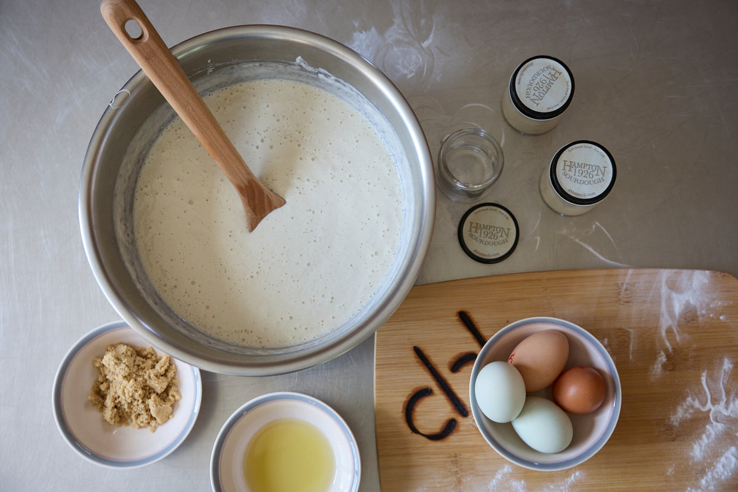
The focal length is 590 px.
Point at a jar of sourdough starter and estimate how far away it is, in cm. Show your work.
Position in the image: (538, 95)
Opposite edges: (517, 130), (558, 59)
Span in the image = √((558 − 517)² + (130 − 59)²) = 82 px
True span ≈ 7.9 cm
Distance from the camera = focal length × true span / span in the image = 590 × 7.9 / 82 = 56.8 cm
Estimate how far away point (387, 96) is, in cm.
49.7
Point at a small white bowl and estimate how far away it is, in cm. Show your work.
Position in the image: (582, 425)
Opposite edges: (535, 318), (565, 468)
Span in the image = √((565 − 535)² + (468 − 318)²) = 153 px
True span ≈ 13.6 cm
Distance from the camera = focal length × true span / span in the image = 590 × 13.6 / 153 = 52.4 cm
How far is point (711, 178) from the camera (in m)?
0.611
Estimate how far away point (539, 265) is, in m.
0.584
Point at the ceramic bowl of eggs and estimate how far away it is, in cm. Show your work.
Position in the image: (545, 394)
Opposite edges: (500, 330), (589, 457)
Span in the image = √((589 − 500)² + (457 − 330)²) = 155 px
True span ≈ 13.6 cm
Distance from the camera = focal length × true span / span in the image = 590 × 13.6 / 155 = 51.8 cm
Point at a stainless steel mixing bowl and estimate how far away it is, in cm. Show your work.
Position in the image: (135, 143)
Opposite edges: (88, 255), (418, 125)
Span in the image = √((418 − 88)² + (255 − 125)²) = 355 px
True span ≈ 30.1 cm
Distance from the camera = focal length × true span / span in the image = 590 × 30.1 / 355 = 50.0 cm
